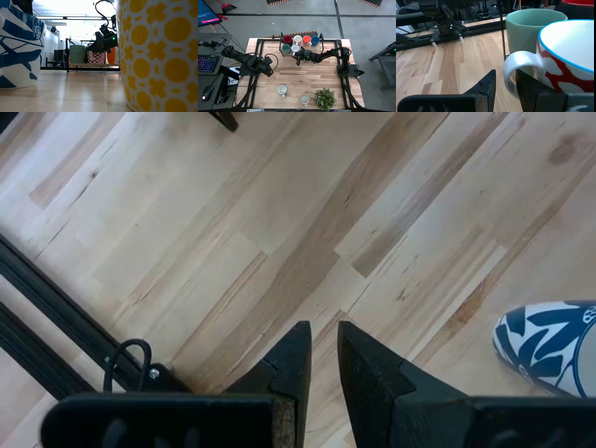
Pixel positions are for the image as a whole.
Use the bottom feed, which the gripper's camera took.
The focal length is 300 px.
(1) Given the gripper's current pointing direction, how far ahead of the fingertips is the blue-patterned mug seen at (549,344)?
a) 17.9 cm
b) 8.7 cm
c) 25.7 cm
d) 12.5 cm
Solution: b)
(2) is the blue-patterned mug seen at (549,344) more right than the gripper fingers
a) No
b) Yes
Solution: b)
